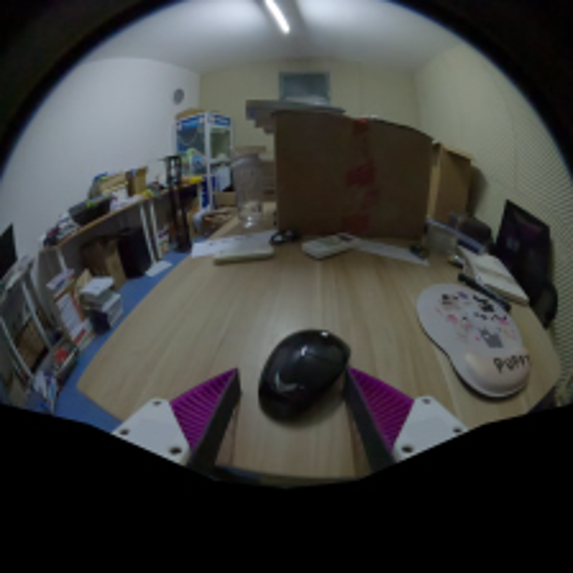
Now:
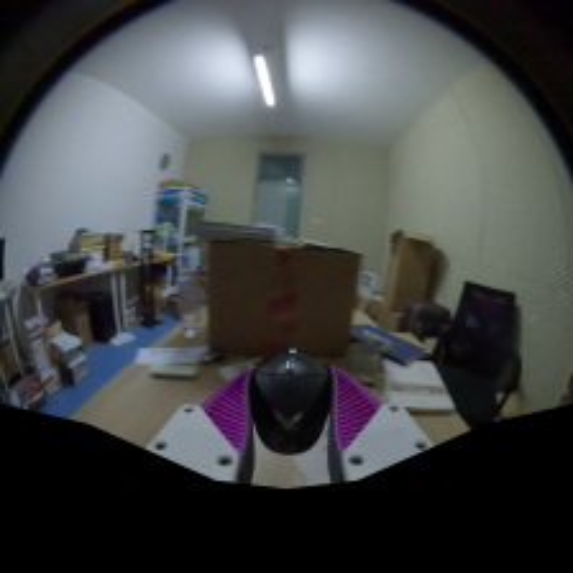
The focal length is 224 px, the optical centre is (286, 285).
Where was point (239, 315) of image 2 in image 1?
[315, 187]
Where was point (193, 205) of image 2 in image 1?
[216, 128]
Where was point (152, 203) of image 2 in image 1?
[171, 134]
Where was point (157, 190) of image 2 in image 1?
[175, 122]
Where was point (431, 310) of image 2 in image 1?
[473, 225]
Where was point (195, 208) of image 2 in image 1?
[219, 130]
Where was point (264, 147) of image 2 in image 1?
[284, 68]
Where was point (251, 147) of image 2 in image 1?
[270, 69]
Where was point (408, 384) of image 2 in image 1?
[487, 269]
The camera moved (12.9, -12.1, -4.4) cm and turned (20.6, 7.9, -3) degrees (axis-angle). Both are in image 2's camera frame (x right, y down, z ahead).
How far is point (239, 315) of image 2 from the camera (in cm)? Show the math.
In image 1: (315, 187)
Lens distortion: too large to triangulate
Depth ≈ 58.7 cm
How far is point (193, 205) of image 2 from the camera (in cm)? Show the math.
In image 1: (216, 128)
Lens distortion: too large to triangulate
Depth ≈ 329.4 cm
